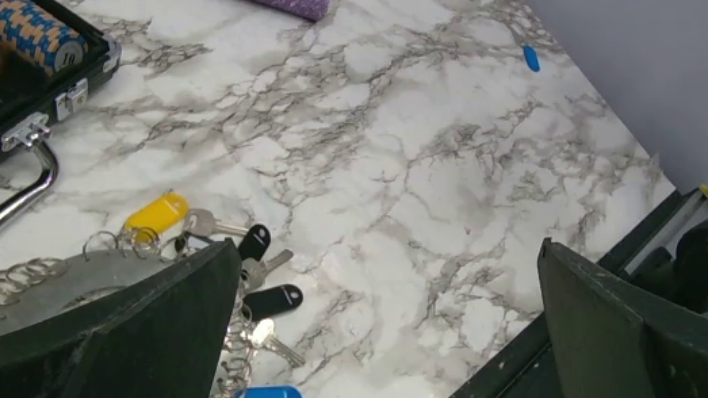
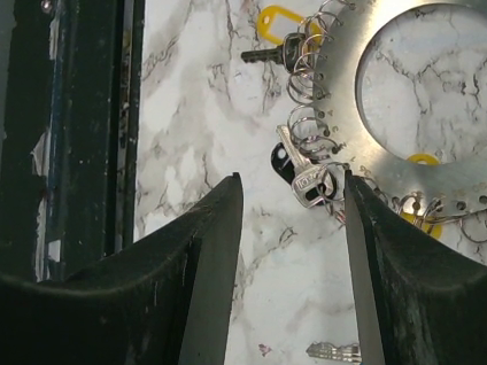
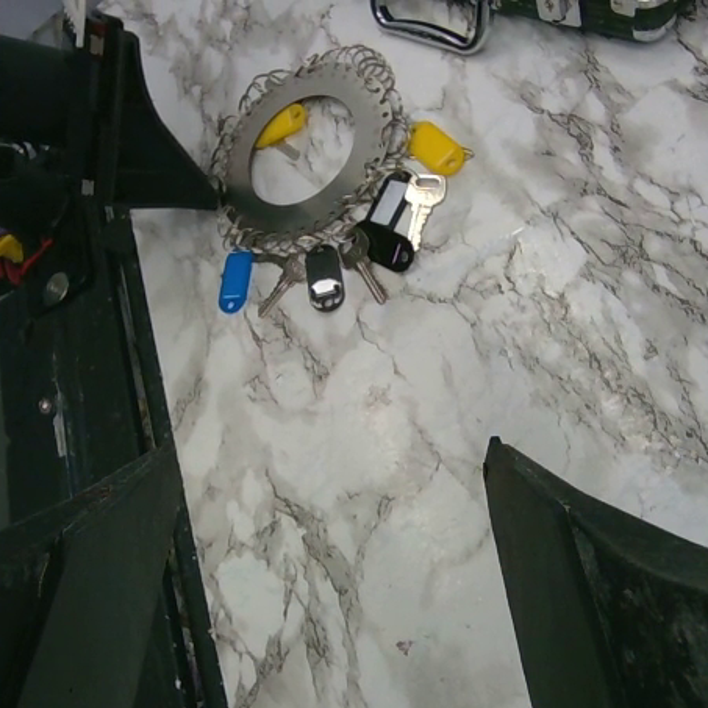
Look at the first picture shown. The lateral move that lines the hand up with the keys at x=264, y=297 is 4 in left.
